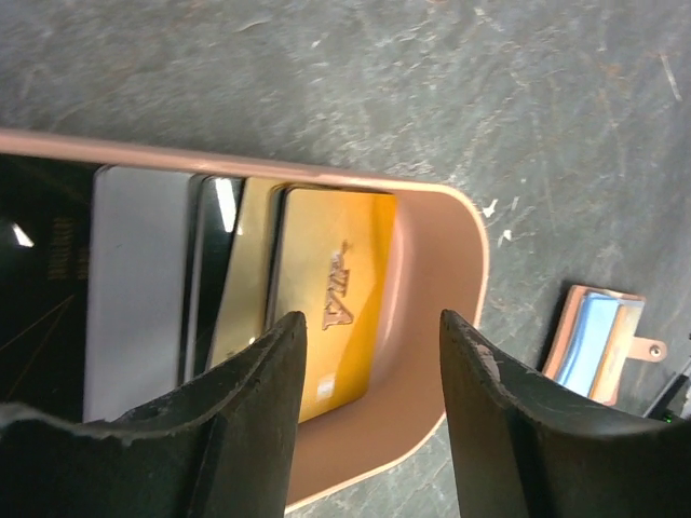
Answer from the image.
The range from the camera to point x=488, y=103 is 21.3 centimetres.
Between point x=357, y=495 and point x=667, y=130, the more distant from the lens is point x=667, y=130.
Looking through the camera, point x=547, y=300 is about 30.2 centimetres away.
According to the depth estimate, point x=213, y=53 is 13.5 centimetres from the camera.
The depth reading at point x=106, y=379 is 13.1 centimetres.
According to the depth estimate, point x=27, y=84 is 11.2 centimetres from the camera.
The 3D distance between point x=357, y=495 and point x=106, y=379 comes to 14.7 centimetres.
